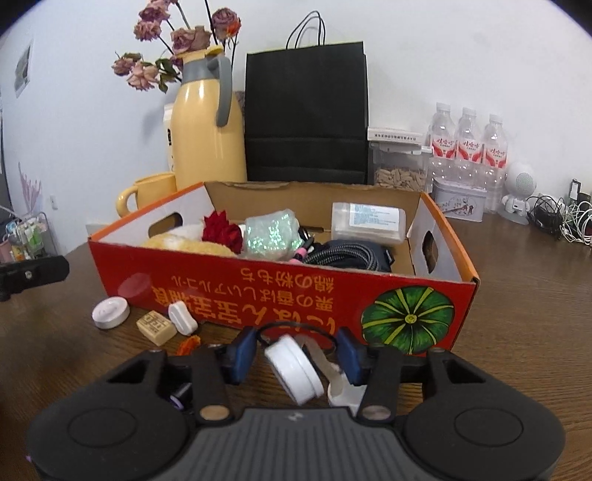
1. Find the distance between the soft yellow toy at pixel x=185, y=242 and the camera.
23 cm
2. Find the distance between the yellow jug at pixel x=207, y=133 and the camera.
41 cm
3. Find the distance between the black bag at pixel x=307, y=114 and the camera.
48 cm
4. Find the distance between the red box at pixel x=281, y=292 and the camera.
17 cm
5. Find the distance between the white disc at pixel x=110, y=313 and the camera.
22 cm
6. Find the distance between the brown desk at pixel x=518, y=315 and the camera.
21 cm
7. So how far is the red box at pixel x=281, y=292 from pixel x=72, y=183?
139 cm
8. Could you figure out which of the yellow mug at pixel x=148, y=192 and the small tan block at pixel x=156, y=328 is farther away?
the yellow mug
